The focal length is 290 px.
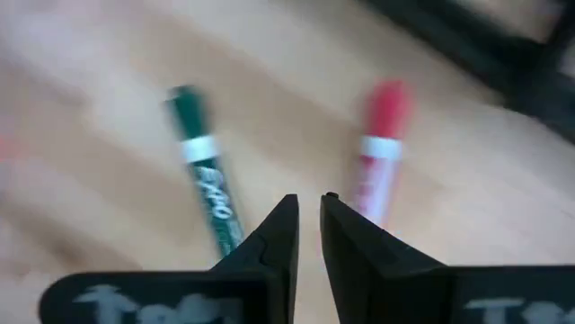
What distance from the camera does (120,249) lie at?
20.7cm

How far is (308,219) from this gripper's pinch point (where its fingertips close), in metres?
0.08

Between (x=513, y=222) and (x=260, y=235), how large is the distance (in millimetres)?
171

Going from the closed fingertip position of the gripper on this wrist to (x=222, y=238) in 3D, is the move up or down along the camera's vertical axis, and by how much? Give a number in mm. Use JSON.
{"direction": "down", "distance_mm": 34}

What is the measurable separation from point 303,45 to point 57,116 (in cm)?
16.3

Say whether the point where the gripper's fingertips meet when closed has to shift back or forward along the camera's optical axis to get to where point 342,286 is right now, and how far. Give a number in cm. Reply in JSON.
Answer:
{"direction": "back", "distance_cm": 2.9}

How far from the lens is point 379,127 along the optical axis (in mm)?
165

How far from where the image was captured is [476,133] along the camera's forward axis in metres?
0.16

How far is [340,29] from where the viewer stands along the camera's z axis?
154mm

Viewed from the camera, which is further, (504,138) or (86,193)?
(86,193)

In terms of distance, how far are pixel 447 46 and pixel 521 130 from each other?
0.214 feet

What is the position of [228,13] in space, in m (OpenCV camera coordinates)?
(-0.031, -0.079, 0.159)

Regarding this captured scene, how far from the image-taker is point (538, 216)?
166 mm

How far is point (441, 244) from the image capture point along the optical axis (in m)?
0.18

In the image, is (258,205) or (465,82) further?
(258,205)

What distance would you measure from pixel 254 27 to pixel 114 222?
16.0 cm

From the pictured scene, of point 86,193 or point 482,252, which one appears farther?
point 86,193

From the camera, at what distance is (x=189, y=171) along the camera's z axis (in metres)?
0.18

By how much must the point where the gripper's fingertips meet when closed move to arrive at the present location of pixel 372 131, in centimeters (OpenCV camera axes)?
(3.9, -3.4, 5.7)

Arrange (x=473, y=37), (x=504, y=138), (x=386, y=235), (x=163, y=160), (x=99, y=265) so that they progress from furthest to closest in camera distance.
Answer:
(x=99, y=265) → (x=163, y=160) → (x=504, y=138) → (x=473, y=37) → (x=386, y=235)

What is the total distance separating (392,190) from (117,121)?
17.4cm

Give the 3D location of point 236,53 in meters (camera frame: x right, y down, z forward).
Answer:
(-0.028, -0.059, 0.164)

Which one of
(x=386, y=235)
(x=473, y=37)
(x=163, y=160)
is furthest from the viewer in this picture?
(x=163, y=160)

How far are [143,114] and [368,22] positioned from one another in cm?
14.1

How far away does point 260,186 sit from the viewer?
0.18 meters

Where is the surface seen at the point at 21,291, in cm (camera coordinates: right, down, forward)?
(-20.8, 10.4, 22.7)

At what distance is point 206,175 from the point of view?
0.18 m
